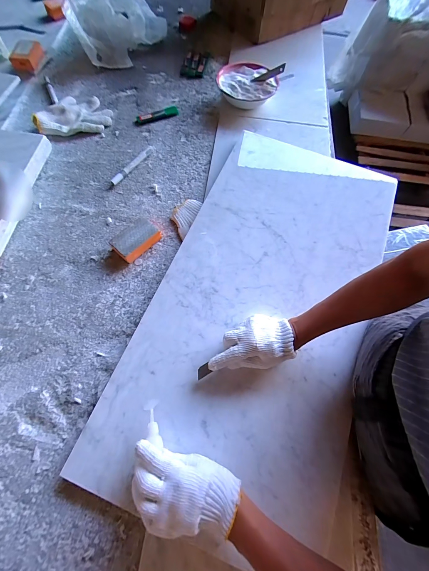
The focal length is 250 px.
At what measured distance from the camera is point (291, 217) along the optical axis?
546 mm

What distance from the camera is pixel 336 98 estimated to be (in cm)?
158.5

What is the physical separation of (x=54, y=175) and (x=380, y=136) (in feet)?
5.707

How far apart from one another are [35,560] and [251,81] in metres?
1.060

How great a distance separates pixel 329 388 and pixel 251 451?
16.6cm

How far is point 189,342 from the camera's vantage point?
1.462ft

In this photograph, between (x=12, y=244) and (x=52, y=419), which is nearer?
(x=52, y=419)

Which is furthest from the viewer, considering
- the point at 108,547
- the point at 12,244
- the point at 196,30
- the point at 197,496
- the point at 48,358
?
the point at 196,30

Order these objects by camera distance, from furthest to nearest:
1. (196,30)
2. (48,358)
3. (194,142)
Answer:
(196,30) > (194,142) > (48,358)

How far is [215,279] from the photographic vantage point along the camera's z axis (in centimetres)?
49.0

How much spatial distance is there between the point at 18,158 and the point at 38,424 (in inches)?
21.78

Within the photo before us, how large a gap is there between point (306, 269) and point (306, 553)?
0.413 meters

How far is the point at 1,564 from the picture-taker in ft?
1.139

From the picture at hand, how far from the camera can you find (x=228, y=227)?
1.752 feet

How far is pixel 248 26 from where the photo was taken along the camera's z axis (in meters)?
0.774

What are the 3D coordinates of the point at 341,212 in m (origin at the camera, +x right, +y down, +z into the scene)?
(0.286, -0.163, 0.553)

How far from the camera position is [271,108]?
663 mm

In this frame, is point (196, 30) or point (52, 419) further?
point (196, 30)

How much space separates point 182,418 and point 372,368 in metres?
0.301

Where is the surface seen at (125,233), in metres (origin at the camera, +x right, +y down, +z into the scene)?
(-0.186, -0.109, 0.517)

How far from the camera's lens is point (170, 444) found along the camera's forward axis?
0.389 meters

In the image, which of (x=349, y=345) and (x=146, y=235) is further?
(x=146, y=235)

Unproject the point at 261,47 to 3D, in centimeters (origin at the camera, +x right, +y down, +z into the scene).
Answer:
(13.9, -71.0, 73.5)
